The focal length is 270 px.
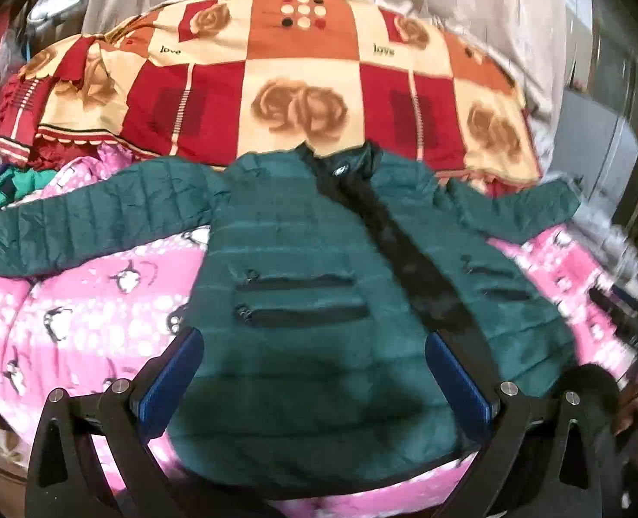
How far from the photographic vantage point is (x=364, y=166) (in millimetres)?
522

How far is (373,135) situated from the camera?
1.768ft

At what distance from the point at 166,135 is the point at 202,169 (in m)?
0.185

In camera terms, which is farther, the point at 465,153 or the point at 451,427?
the point at 465,153

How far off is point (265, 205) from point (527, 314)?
373 millimetres

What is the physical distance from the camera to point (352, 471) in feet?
0.442

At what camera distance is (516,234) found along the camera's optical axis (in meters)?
0.493

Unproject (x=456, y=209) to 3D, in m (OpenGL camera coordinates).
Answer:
(0.274, 0.099, -0.477)

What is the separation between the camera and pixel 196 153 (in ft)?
1.569

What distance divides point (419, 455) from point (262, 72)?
69.1 cm

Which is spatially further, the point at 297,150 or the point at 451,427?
the point at 297,150

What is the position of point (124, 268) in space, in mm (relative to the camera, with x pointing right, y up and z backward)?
(-237, -11, -264)

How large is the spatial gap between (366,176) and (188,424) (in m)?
0.508

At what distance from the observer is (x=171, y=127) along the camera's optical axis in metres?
0.450

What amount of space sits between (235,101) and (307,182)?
262mm

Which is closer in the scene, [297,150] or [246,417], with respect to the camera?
[246,417]

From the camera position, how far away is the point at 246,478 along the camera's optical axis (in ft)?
0.389

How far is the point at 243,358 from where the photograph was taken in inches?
7.16

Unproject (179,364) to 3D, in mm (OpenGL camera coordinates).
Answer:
(-52, -39, -85)

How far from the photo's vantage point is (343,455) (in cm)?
14.1

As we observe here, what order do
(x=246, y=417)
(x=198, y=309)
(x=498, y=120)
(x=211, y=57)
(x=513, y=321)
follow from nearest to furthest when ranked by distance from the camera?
(x=246, y=417) → (x=198, y=309) → (x=513, y=321) → (x=211, y=57) → (x=498, y=120)

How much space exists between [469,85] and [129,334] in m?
0.877

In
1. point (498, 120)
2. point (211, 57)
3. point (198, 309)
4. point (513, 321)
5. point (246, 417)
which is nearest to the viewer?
point (246, 417)
